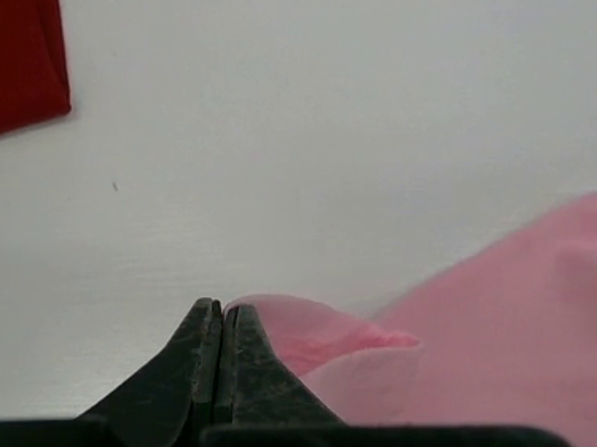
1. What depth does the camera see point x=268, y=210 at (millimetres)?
approx. 396 millimetres
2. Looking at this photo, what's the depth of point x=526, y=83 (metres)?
approx. 0.437 metres
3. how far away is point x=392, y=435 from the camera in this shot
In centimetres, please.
approx. 3.4 centimetres
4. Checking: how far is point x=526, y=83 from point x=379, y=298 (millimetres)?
approx. 184 millimetres
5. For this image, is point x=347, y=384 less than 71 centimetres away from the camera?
yes
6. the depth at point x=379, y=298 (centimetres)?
approx. 38.0 centimetres
